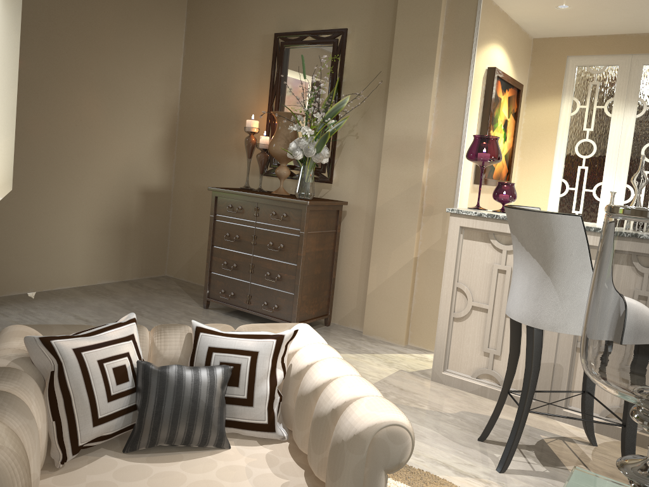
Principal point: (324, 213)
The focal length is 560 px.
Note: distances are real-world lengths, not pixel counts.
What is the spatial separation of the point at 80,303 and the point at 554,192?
10.7 feet

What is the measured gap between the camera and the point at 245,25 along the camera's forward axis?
13.4 ft

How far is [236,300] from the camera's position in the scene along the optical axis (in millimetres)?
3579

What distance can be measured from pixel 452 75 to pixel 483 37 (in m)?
0.29

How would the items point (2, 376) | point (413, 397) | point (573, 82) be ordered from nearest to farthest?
point (2, 376) < point (413, 397) < point (573, 82)

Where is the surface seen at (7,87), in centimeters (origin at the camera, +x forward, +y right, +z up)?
(354, -200, 80)

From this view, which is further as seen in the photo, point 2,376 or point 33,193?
point 33,193

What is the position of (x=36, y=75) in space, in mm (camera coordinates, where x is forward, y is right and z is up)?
(3554, -1824, 875)

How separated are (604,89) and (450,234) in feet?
6.09

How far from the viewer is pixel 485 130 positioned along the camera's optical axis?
331cm

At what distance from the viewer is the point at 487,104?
331 cm

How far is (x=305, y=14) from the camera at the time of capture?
3790 mm

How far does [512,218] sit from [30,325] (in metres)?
1.56

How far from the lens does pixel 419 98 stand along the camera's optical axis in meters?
3.26

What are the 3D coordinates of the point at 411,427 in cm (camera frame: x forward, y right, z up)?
(110, 17, -42)

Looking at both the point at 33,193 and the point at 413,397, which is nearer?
the point at 413,397

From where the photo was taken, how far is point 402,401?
2523mm

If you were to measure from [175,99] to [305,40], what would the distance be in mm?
1314

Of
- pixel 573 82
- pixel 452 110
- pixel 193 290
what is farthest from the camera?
pixel 193 290

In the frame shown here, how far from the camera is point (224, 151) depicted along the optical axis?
4233 mm

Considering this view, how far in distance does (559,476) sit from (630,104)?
261cm

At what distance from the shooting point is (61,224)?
3.82 m

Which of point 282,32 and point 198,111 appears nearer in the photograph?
point 282,32
